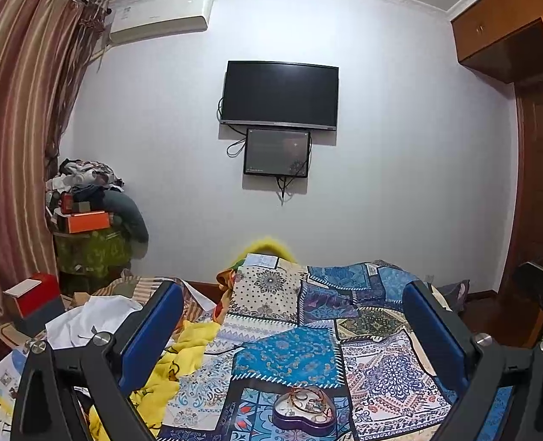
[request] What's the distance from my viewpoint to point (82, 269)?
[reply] 1.33 metres, roughly.
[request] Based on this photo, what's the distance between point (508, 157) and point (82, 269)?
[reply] Estimated: 3.39 metres.
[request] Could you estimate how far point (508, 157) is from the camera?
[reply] 1.55 metres or so.
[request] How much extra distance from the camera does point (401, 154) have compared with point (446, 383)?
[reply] 1.55 metres, approximately.
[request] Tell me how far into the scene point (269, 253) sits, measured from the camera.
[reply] Roughly 1.73 metres from the viewpoint.
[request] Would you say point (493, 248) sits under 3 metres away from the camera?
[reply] yes
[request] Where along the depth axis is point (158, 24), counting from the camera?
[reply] It's about 1.40 metres away.
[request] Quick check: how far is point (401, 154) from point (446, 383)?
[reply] About 1.83 metres.
